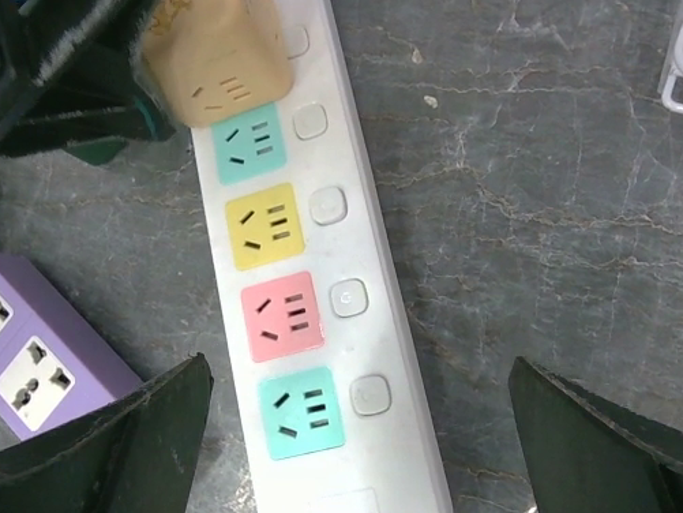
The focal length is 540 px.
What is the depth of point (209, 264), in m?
0.277
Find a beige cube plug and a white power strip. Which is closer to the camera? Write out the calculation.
Beige cube plug: pixel (213, 41), depth: about 19.5 cm
White power strip: pixel (340, 440), depth: about 21.8 cm
Compare the depths: 19.5 < 21.8
Closer: beige cube plug
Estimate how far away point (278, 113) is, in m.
0.246
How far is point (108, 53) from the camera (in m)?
0.170
